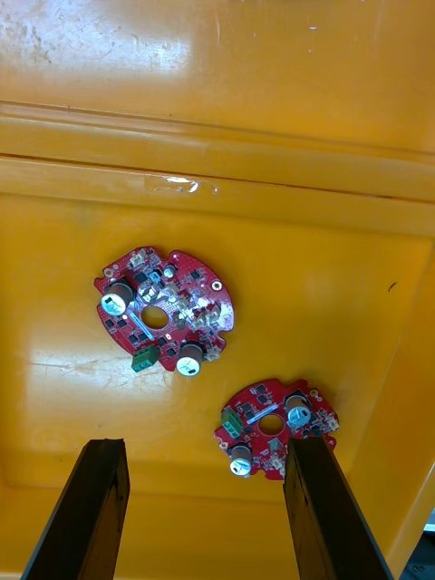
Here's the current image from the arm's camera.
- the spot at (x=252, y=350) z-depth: 0.255 m.
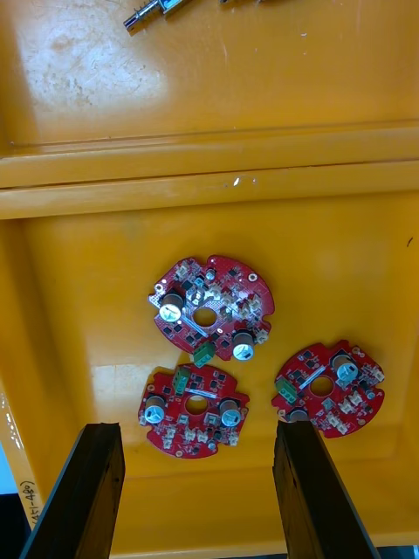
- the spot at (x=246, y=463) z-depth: 0.328 m.
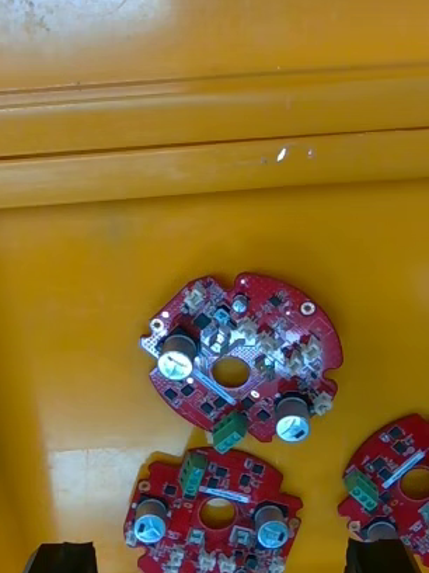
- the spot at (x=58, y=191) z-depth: 0.179 m.
